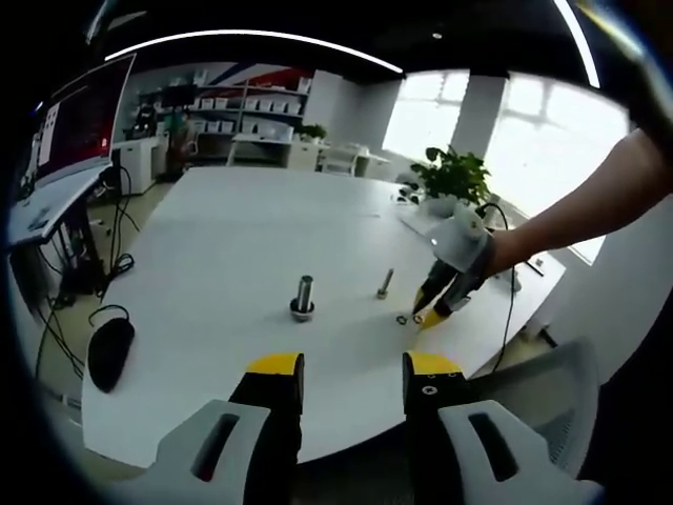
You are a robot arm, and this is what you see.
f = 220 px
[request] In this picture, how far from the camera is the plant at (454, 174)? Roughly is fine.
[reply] Its depth is about 91 cm.
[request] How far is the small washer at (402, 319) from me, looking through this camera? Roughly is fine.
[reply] It's roughly 36 cm from the lens.
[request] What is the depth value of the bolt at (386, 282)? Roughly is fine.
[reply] Somewhere near 38 cm.
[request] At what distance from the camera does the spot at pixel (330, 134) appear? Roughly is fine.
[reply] Roughly 476 cm.
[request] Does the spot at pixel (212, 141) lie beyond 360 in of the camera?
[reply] Nope
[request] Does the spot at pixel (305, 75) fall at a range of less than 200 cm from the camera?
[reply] Nope
